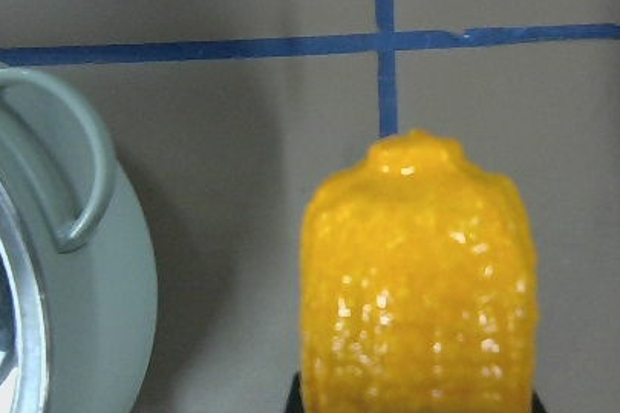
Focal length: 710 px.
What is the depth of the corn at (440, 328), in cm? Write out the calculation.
True size ≈ 4.4 cm
Edge pixels: (302, 328), (535, 328)
Apparent size = 535 − 302 = 233 px
Depth = focal length × true size ÷ apparent size = 710 × 4.4 ÷ 233 = 13.4 cm
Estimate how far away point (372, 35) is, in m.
0.372
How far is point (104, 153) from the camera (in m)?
0.260
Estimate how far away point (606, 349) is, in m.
0.370
